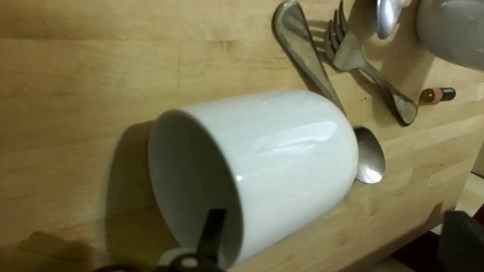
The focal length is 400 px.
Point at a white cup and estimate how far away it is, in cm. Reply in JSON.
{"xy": [251, 154], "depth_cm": 17.0}
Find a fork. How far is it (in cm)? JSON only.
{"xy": [343, 51], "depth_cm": 27.9}
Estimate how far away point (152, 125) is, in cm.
20.9
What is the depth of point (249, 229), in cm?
16.9
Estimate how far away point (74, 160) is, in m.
0.191
